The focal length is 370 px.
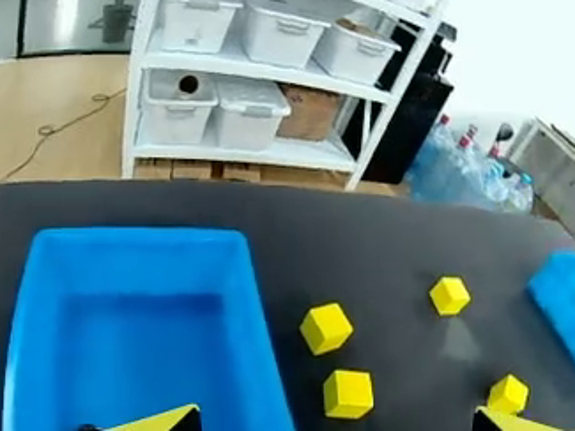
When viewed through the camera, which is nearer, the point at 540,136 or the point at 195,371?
the point at 195,371

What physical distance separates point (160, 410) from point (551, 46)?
305.8 cm

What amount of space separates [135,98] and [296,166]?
880 mm

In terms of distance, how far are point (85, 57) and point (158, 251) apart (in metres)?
2.83

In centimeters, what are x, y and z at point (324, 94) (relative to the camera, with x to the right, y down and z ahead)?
(15.9, -56.8, 167.1)

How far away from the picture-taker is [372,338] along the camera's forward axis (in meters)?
0.34

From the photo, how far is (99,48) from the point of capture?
232.6 centimetres

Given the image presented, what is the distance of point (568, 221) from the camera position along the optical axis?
2457mm

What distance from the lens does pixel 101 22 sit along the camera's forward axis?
2.19 metres

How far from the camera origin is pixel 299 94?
5.416ft

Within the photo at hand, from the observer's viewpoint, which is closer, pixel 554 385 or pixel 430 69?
pixel 554 385

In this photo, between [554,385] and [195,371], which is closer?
[195,371]

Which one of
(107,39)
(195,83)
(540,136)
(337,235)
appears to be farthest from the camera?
(540,136)

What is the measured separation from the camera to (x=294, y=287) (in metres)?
0.36

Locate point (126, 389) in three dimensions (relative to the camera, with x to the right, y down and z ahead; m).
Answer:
(-0.124, 0.122, 0.236)

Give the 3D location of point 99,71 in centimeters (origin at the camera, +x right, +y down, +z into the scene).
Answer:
(-129.6, -102.7, 220.2)

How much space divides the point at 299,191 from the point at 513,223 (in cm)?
46.2

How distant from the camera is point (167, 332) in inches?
11.14

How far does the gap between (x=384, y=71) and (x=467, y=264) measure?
4.755 ft

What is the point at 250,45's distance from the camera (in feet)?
4.37

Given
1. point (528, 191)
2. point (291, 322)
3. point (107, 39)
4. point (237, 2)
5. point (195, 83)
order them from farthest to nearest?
point (107, 39)
point (528, 191)
point (195, 83)
point (237, 2)
point (291, 322)

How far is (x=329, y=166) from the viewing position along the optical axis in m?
1.77

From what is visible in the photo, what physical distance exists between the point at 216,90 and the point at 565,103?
9.133ft
